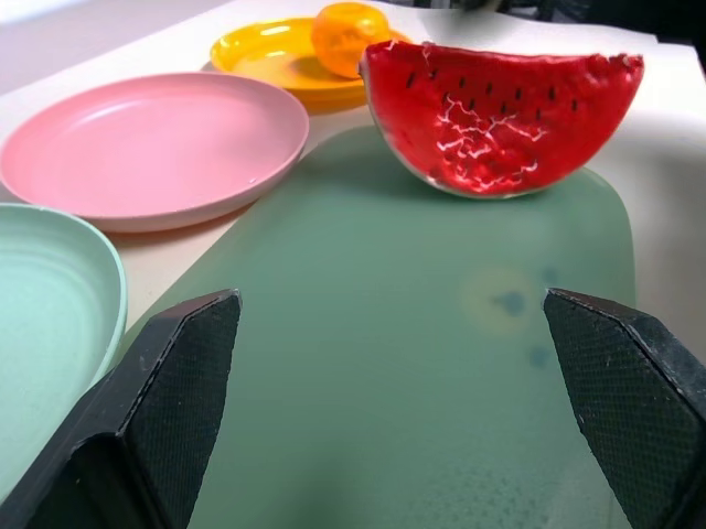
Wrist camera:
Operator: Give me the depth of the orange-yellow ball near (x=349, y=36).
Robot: 0.385 m
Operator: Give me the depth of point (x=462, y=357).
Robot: 0.191 m
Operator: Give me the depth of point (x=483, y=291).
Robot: 0.221 m
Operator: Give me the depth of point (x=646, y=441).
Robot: 0.066 m
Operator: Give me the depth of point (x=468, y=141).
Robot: 0.259 m
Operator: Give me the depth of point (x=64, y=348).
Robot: 0.191 m
